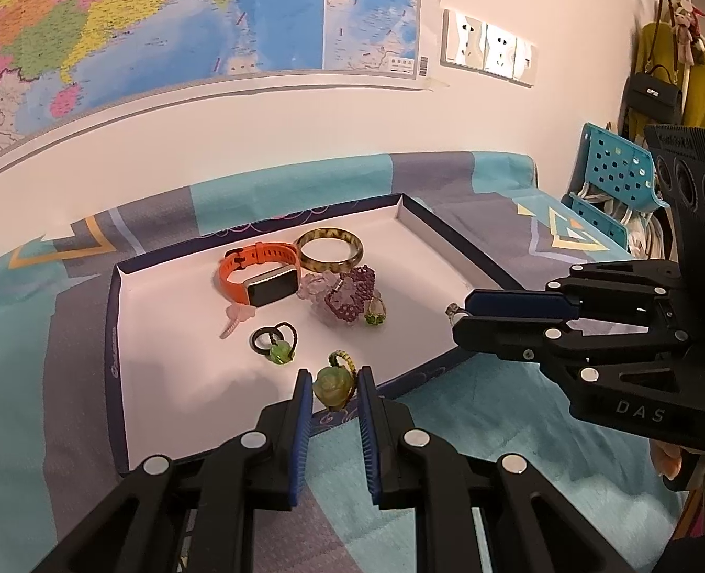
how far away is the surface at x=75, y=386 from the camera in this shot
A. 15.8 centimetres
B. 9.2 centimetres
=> A
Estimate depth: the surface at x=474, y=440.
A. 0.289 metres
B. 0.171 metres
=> B
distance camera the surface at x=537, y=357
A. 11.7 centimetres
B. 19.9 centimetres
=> A
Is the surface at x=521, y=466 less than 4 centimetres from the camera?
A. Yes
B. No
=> B
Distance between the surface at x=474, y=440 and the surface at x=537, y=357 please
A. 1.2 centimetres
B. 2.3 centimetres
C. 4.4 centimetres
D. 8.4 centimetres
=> D
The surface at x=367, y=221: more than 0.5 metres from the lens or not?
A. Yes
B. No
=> B
